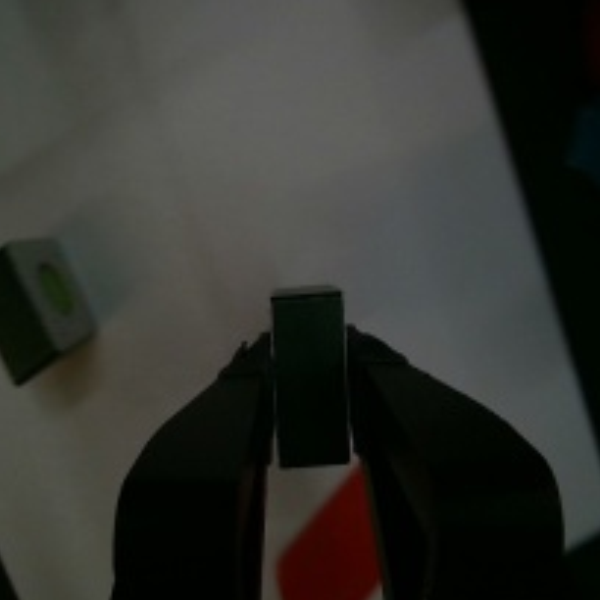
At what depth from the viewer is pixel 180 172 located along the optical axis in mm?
214

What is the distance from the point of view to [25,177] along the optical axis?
0.209 meters

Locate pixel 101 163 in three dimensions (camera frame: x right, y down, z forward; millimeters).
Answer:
(-93, -48, 211)

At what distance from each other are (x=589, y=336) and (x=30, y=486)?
292mm

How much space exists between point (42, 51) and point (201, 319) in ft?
0.385

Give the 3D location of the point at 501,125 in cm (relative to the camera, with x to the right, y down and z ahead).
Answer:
(9.5, -6.2, 22.0)

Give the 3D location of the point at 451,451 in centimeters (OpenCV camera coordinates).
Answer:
(2.6, 1.9, 7.9)

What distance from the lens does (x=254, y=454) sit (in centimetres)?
9.0

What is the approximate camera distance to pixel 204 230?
21.8 centimetres

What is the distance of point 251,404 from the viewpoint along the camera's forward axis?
0.319 ft

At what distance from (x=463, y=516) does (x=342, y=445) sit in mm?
51

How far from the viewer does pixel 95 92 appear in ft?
0.680

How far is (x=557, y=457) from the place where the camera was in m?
0.239

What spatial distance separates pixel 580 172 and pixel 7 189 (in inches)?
10.89

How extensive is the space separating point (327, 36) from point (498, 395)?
0.511ft

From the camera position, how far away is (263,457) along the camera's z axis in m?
0.114

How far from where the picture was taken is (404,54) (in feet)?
0.707

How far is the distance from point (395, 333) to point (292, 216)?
2.64 inches
